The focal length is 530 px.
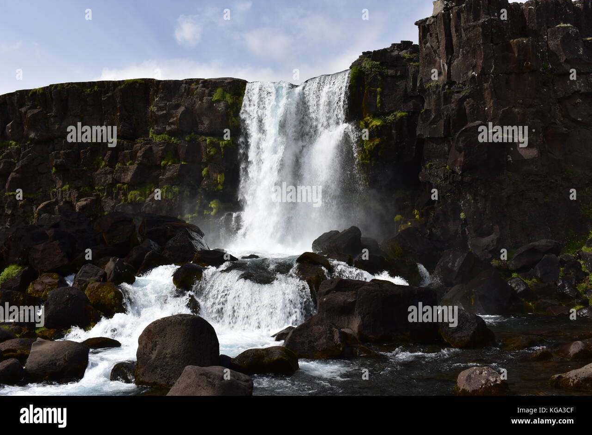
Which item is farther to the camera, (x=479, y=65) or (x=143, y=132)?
(x=143, y=132)

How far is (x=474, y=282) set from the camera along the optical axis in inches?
894

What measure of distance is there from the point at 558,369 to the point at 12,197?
43.3 m

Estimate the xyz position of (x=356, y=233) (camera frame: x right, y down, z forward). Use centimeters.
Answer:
(309, 82, 2683)

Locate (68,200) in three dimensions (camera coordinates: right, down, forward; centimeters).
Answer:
(-1829, -137, 4221)

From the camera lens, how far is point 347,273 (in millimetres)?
22377

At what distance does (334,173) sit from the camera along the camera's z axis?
34.3 meters

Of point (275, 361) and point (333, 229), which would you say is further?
point (333, 229)

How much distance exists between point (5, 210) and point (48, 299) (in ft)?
96.0

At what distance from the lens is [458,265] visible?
24.8 metres

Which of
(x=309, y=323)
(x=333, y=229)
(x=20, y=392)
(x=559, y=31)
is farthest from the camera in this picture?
(x=333, y=229)

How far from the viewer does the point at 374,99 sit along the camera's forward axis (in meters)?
34.1

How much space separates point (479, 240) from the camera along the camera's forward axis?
1096 inches

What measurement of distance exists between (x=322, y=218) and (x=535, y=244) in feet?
44.3

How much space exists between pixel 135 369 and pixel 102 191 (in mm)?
30957

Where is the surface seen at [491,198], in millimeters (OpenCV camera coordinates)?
(10423, -1008, 27984)

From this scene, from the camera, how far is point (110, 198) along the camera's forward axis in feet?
135

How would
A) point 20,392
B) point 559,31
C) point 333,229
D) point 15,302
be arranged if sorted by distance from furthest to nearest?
point 333,229 → point 559,31 → point 15,302 → point 20,392

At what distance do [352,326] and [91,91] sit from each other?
34459 millimetres

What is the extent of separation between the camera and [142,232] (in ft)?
90.6

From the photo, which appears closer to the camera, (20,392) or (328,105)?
(20,392)

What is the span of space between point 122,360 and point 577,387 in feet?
39.1

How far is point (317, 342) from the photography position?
15500mm
